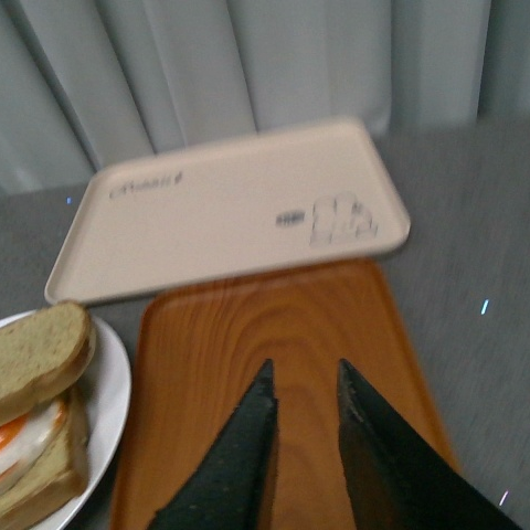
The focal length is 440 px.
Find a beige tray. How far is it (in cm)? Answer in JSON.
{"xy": [292, 198], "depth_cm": 51.0}
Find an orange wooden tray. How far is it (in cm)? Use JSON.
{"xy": [208, 336], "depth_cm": 38.6}
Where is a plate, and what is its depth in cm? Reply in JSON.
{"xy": [105, 381], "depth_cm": 34.2}
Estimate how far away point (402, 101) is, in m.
0.59
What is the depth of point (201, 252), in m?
0.47
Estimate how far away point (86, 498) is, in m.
0.27
